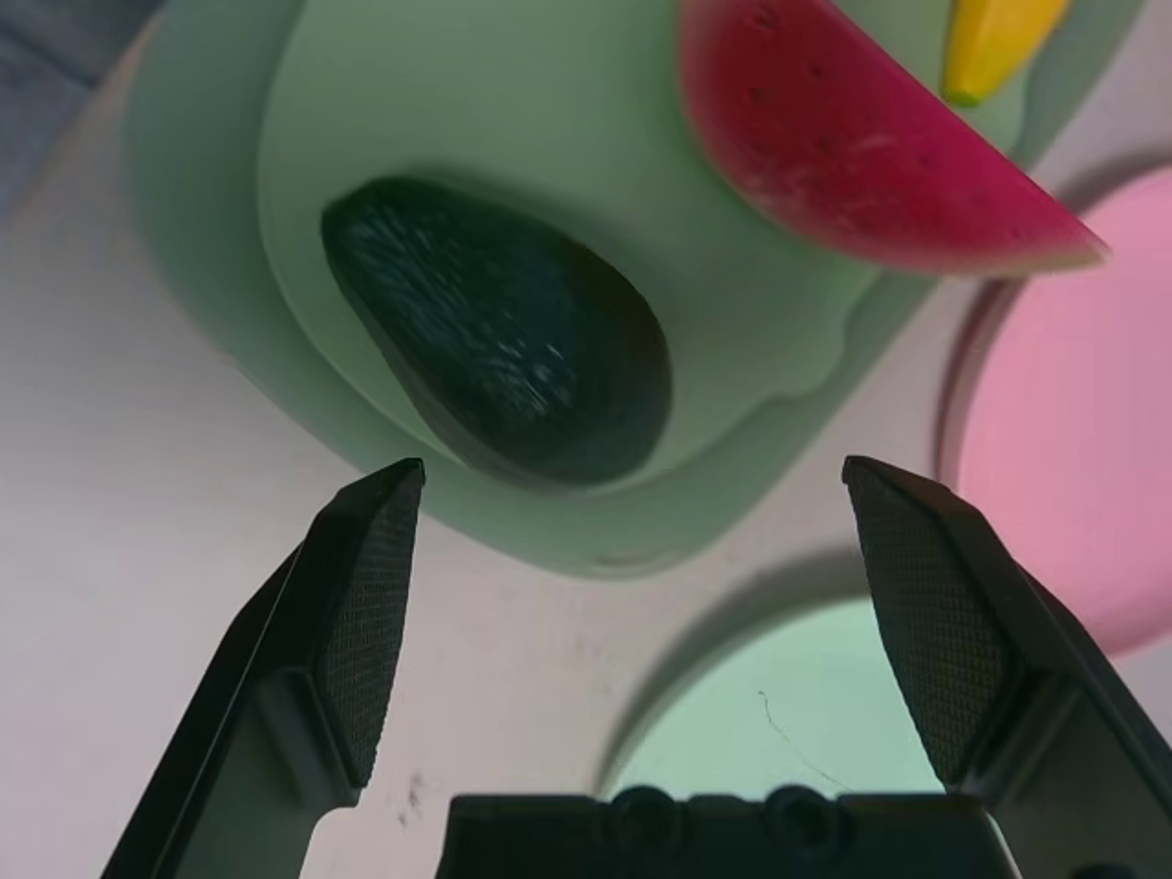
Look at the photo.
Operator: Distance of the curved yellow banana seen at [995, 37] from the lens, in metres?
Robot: 0.214 meters
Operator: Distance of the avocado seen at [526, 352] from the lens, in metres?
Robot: 0.162 meters
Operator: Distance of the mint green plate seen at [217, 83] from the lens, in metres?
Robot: 0.173 meters
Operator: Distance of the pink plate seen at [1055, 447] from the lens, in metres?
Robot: 0.268 meters
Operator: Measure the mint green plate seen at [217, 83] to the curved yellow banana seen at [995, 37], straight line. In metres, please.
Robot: 0.220 meters
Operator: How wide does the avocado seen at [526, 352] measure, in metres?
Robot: 0.058 meters
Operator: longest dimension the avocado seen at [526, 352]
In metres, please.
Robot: 0.088 meters
